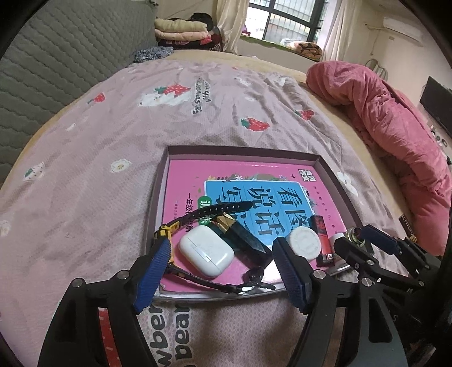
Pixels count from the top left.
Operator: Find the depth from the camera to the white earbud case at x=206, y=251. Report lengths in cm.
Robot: ~17.4 centimeters.
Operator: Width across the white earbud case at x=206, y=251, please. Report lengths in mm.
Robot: ~57 millimeters.
